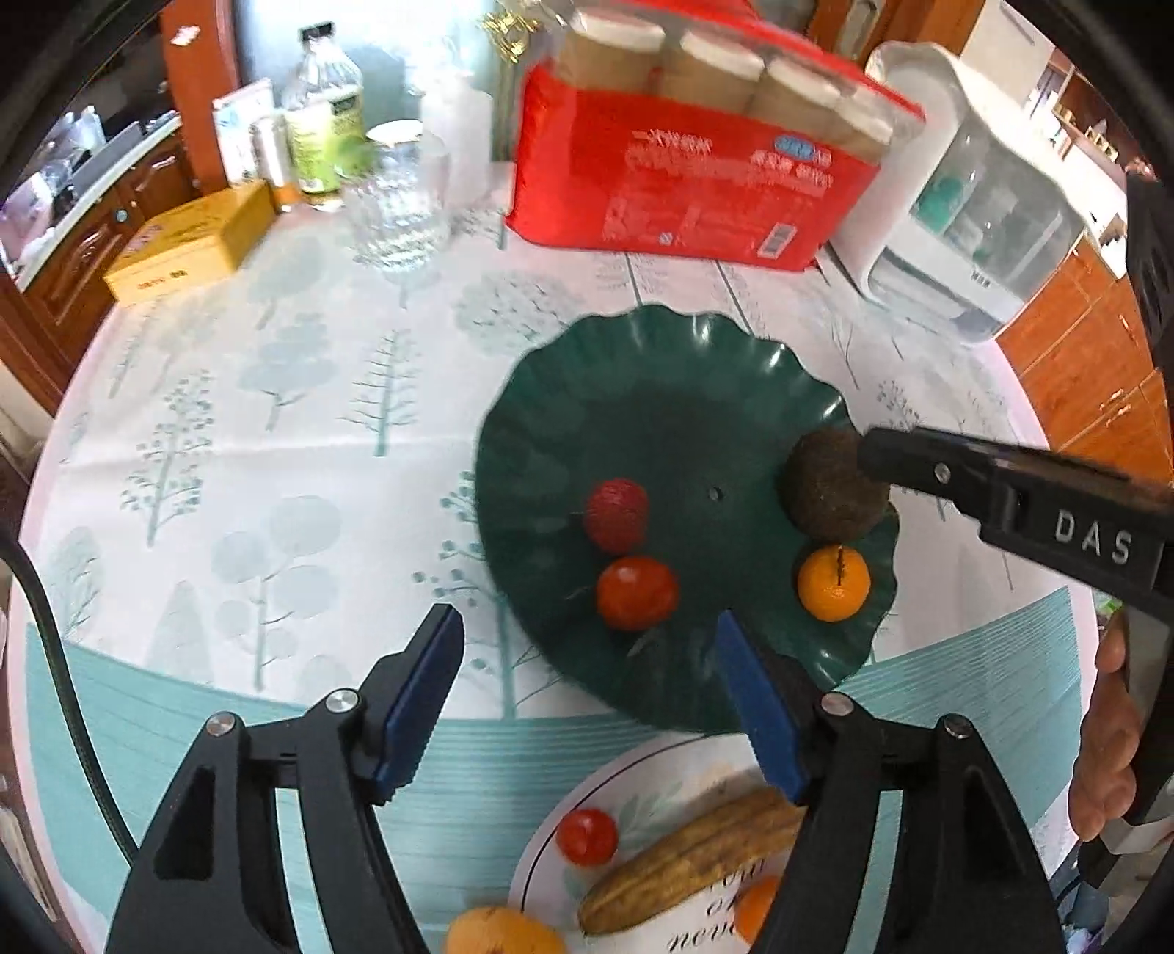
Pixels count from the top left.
[request] For a person facing the camera, which one is on their left, the red lychee or the brown avocado?
[reply] the brown avocado
[request] Is the x-value of the small tomato at (585, 837) larger than that of the brown avocado in the image?
[reply] no
[request] To crop the red lychee out of the photo while keeping the brownish banana, which edge should you trim from: top or bottom?
[reply] top
